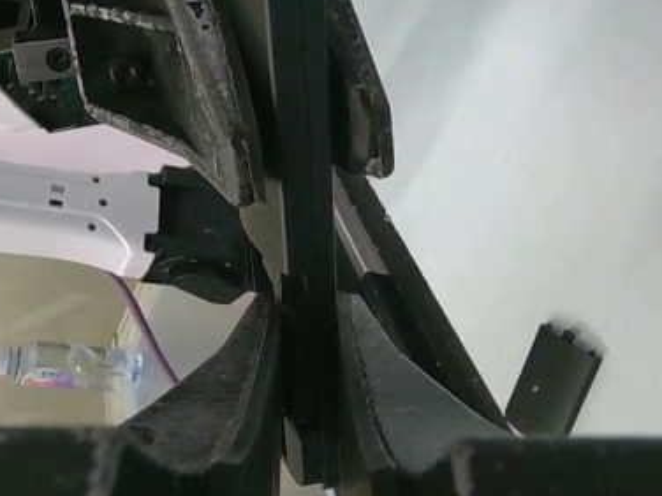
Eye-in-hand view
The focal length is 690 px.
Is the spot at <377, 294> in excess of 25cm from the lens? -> Yes
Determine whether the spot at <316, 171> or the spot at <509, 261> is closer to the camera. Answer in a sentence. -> The spot at <316, 171> is nearer the lens.
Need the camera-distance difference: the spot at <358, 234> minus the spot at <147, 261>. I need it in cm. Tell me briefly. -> Just about 8.0cm.
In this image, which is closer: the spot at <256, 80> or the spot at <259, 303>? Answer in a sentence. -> The spot at <256, 80> is closest.
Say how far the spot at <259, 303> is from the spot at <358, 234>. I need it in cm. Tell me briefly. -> Roughly 40.9cm in a straight line.
